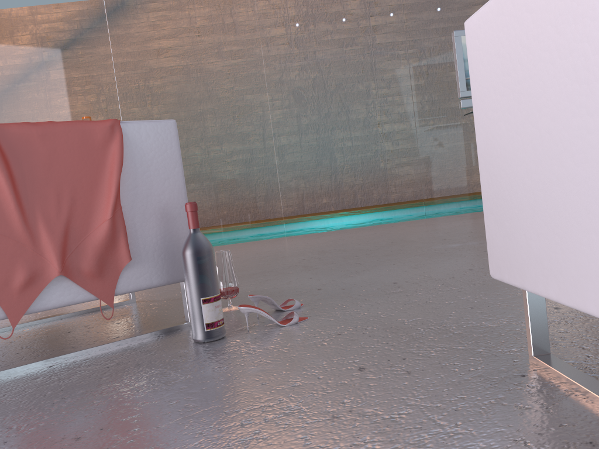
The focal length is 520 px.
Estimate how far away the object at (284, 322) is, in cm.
169.6
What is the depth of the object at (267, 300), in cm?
189.1
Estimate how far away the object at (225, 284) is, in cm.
203.4
